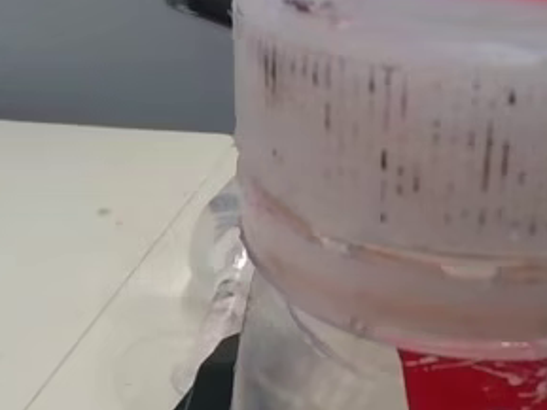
I'd like to know the distance between pixel (10, 363) and pixel (97, 218). (in m) Roughly is fine. Leave out the unit.
0.16
Is pixel (125, 274) set back farther from the camera than pixel (428, 361)? Reply YES or NO.
YES
Judging from the image, how far is pixel (125, 274) from pixel (428, 361)? (in m) Roughly is fine. Leave out the unit.
0.43
What distance separates pixel (10, 363) from the camera? (in m) Roughly is fine. Leave out the unit.
0.41
Estimate the true distance between pixel (222, 371) and pixel (135, 269). (in m) Roughly is fine. Leave out the unit.
0.41
Please report the distance between the lens and pixel (415, 155). (in m) Roughly is fine. Leave out the unit.
0.06
